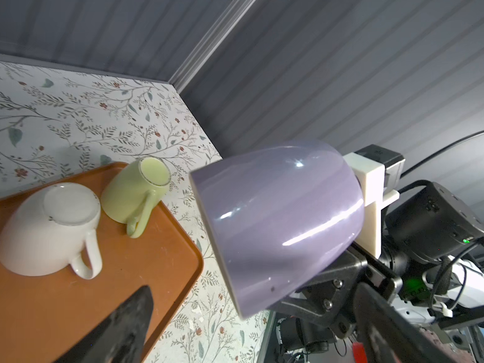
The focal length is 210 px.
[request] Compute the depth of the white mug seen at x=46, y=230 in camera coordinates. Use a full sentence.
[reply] The white mug seen at x=46, y=230 sits 211 millimeters from the camera.
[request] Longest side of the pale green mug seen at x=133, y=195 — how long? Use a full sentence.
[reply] At its longest, the pale green mug seen at x=133, y=195 measures roughly 121 millimeters.
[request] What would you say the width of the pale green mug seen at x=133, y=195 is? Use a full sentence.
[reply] In reality, the pale green mug seen at x=133, y=195 is 81 millimeters wide.
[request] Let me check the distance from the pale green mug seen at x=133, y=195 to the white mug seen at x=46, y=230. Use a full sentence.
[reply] The segment joining the pale green mug seen at x=133, y=195 and the white mug seen at x=46, y=230 has a length of 121 millimeters.
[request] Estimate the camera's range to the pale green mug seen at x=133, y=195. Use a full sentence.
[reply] The camera is separated from the pale green mug seen at x=133, y=195 by 328 millimeters.
